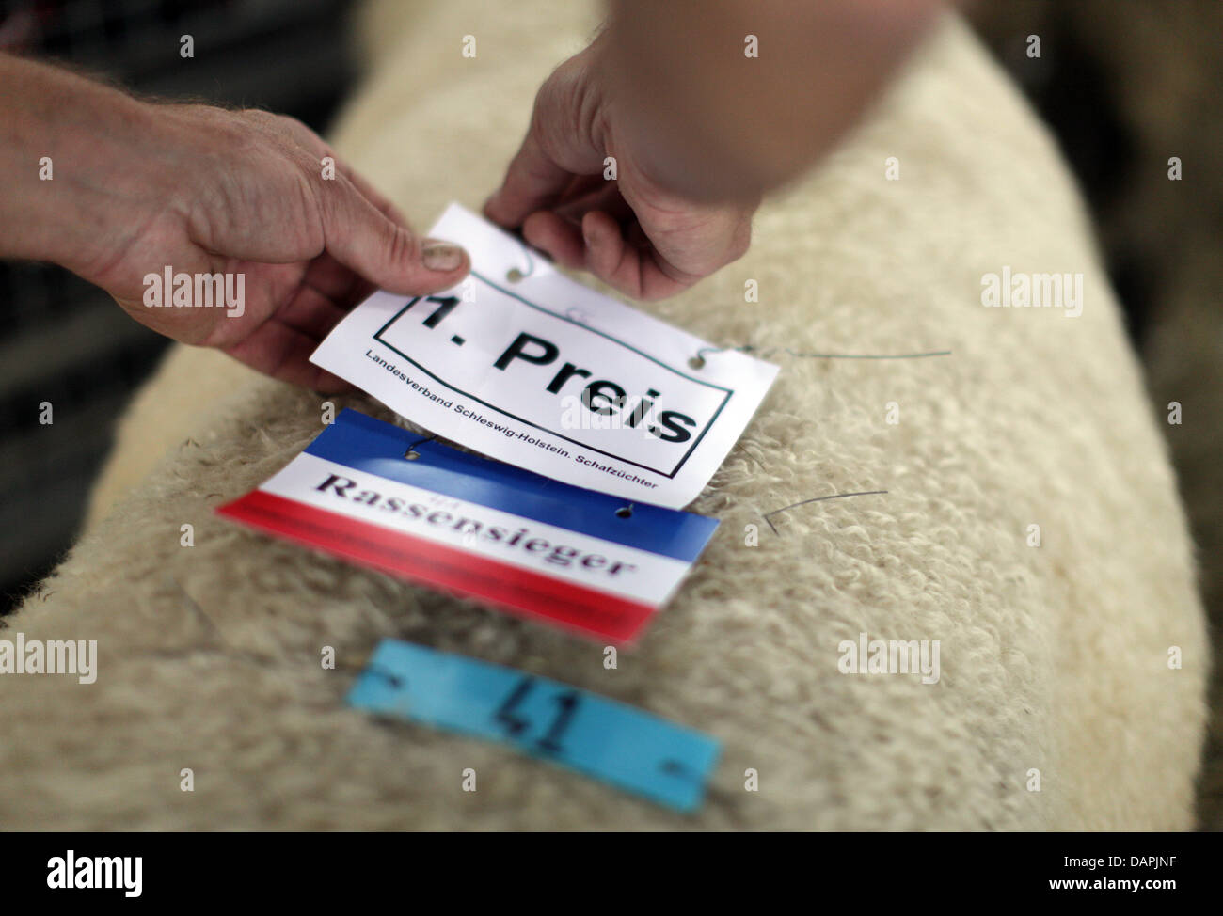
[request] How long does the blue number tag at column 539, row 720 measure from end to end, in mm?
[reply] 100mm
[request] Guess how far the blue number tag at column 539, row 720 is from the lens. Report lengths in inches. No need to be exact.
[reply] 14in
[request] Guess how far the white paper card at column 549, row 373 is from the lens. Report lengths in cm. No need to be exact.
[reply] 48cm
